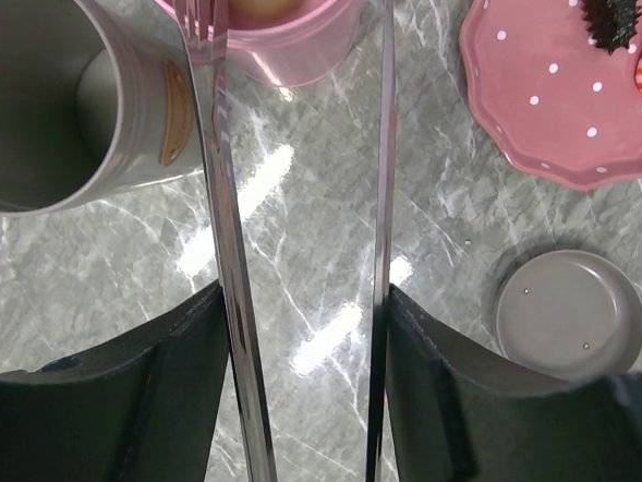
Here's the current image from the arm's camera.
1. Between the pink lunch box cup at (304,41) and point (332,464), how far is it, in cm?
35.6 centimeters
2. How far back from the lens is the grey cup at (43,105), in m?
I'd say 0.270 meters.
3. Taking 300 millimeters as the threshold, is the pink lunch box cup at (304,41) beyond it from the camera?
No.
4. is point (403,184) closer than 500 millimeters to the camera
Yes.
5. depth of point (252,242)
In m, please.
Somewhere near 0.344 meters.
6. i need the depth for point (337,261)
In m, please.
0.347 meters from the camera.
